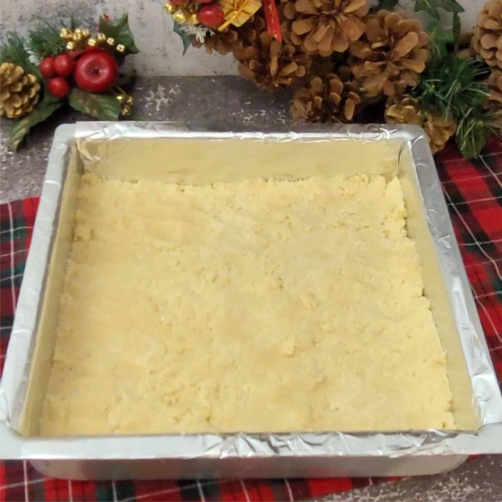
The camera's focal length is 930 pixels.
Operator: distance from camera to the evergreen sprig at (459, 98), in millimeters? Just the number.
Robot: 618
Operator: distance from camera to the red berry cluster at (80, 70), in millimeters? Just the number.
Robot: 634
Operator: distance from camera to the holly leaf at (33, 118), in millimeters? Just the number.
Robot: 646
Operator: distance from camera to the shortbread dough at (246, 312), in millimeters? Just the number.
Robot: 563
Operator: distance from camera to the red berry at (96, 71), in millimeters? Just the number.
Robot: 637
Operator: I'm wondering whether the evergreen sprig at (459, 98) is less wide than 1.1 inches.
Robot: No.
